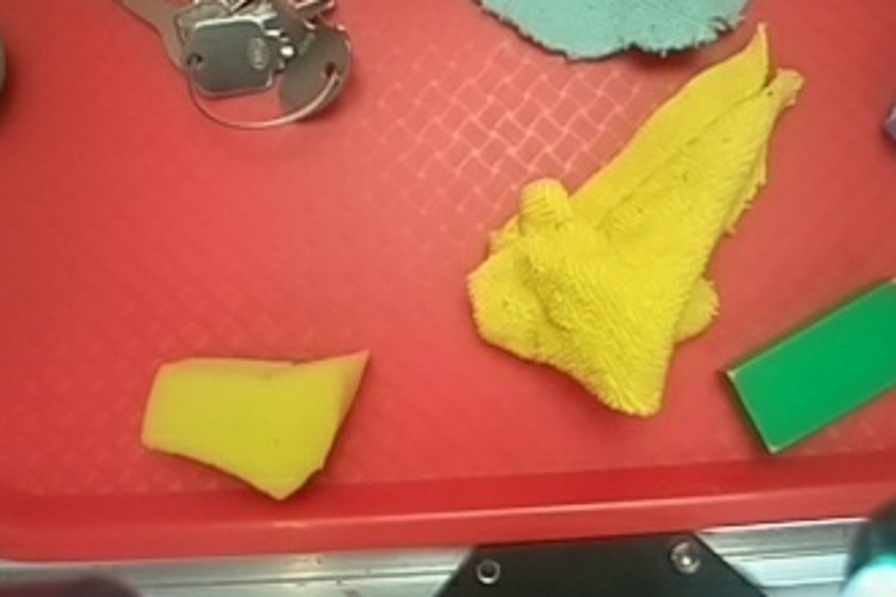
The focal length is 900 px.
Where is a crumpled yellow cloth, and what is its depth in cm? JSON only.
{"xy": [628, 259], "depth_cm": 27.1}
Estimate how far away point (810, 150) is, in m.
0.289
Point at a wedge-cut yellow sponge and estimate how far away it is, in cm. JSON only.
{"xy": [253, 419], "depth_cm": 26.6}
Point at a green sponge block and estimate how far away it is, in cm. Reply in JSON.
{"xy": [829, 367], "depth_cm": 27.2}
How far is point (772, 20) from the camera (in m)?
0.291
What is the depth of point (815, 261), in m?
0.287
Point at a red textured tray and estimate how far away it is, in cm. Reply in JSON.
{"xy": [511, 492], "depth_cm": 27.4}
